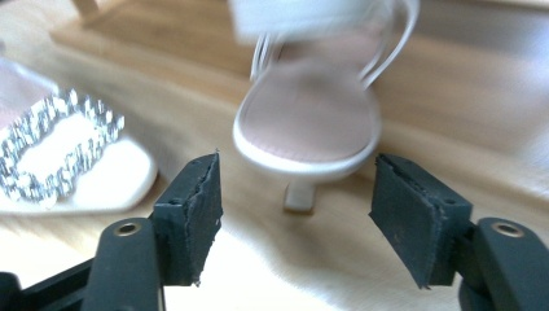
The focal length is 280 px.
Operator: Guess how far the point at (117, 62) is from the lens.
A: 13.9 centimeters
B: 24.1 centimeters
C: 72.1 centimeters
D: 41.7 centimeters
Robot: B
Operator: Give me the range from the camera to the point at (218, 249).
A: 6.4 centimeters
B: 13.8 centimeters
Robot: B
Operator: What's the front-to-back distance from the point at (197, 192) to the point at (382, 43), relative to the camera?
A: 15.1 centimeters
B: 24.0 centimeters
Robot: A
